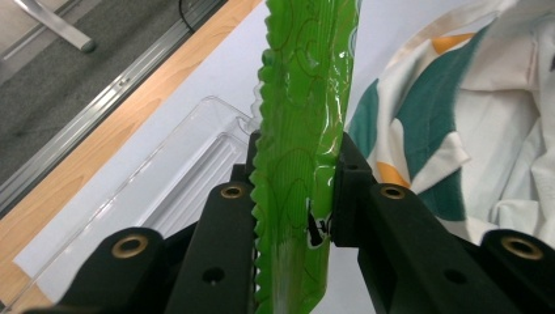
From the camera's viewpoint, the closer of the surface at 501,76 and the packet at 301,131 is the packet at 301,131.
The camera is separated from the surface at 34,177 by 103.6 cm.
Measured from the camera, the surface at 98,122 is 112.3 cm away.
